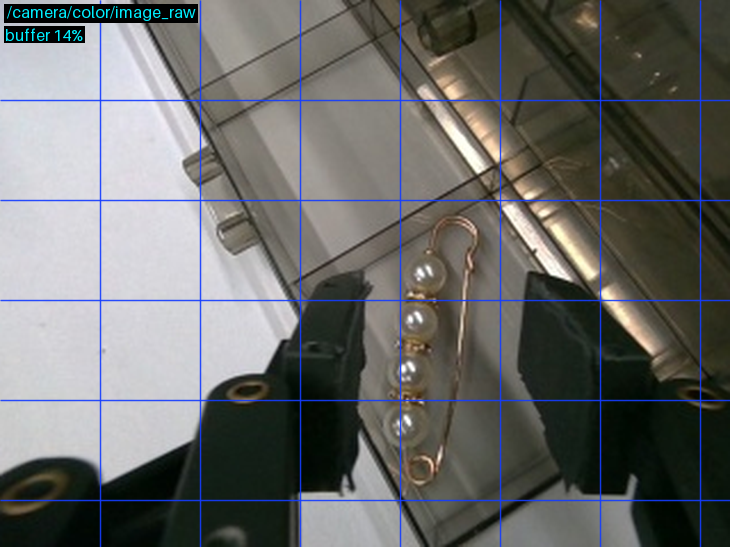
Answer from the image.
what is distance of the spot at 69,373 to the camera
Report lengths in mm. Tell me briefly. Looks like 154 millimeters.
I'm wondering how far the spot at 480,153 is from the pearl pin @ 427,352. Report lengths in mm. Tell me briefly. About 65 millimeters.
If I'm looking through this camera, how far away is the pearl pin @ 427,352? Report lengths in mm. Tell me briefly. 139 millimeters.
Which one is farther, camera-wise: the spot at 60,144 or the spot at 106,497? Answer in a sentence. That would be the spot at 60,144.
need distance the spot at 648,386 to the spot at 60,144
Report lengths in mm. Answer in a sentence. It comes to 196 millimeters.
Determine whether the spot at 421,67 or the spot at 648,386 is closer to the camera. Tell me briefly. Closer: the spot at 648,386
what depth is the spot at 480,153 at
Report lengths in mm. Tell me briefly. Looks like 156 millimeters.
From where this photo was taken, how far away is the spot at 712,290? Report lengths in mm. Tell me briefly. Looks like 83 millimeters.
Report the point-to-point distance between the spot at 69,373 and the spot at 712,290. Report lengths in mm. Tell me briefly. roughly 168 millimeters
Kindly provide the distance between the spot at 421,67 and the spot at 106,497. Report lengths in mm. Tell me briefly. Just about 151 millimeters.
